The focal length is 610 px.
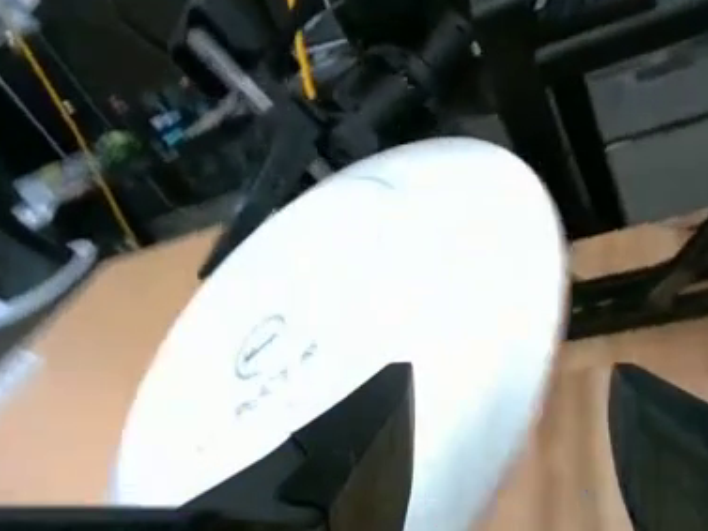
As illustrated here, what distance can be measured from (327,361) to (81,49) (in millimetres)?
3487

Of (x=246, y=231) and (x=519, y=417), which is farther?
(x=246, y=231)

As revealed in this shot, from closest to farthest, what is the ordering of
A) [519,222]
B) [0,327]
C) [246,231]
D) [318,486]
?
[318,486], [519,222], [246,231], [0,327]

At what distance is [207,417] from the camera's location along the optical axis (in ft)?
0.706

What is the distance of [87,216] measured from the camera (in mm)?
2717

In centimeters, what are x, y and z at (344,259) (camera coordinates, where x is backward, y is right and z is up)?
(-21.0, -0.2, 0.2)

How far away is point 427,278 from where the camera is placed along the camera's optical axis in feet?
0.576

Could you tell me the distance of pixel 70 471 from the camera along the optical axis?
36.66 inches

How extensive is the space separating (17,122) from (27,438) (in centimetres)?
284.9

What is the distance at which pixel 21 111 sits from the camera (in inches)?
136.05

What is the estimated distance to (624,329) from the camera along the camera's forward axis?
23.80 inches

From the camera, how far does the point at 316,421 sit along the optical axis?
0.274 ft

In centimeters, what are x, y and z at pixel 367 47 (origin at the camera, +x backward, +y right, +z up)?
(-35.6, 0.9, 12.5)

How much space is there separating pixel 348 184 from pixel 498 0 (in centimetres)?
68.8

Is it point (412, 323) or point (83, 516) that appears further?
point (412, 323)

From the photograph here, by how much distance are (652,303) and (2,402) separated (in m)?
1.229

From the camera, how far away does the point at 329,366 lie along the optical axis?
0.183 m

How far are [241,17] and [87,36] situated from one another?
330.3 cm

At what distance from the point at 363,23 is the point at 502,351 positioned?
0.257m

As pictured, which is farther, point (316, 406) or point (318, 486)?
point (316, 406)

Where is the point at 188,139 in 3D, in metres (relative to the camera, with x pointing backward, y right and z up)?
(-2.365, -0.594, 0.460)

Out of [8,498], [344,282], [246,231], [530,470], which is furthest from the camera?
[8,498]

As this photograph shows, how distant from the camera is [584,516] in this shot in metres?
0.462
